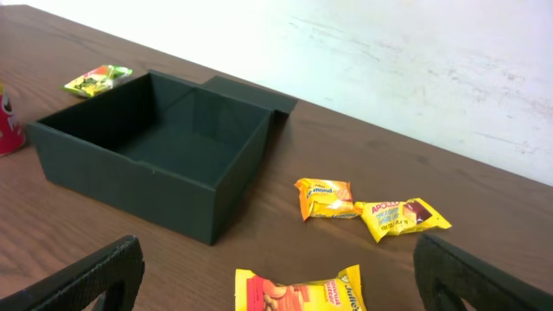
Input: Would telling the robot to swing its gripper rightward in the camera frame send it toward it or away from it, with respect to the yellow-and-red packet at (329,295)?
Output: toward it
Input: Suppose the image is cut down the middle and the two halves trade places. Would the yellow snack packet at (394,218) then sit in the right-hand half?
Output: no
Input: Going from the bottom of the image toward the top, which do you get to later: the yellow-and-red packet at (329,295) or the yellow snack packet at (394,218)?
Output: the yellow snack packet
